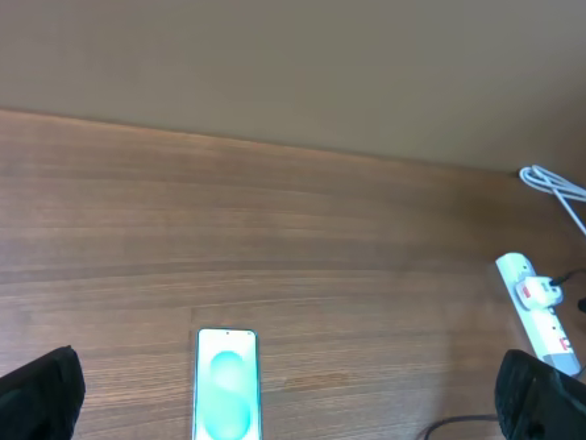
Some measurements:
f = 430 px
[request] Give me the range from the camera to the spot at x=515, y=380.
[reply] About 9.1 centimetres.
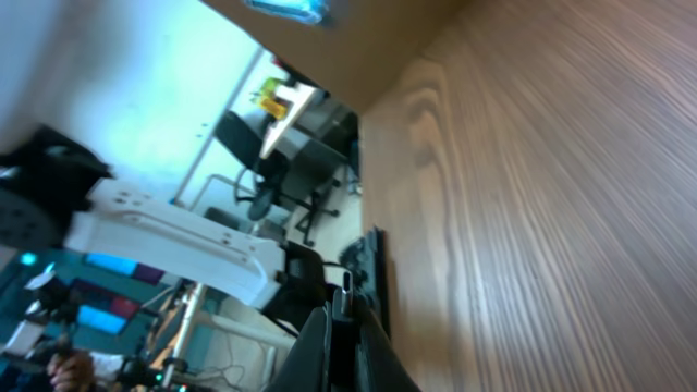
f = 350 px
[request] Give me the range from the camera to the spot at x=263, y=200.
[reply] About 267.6 centimetres.
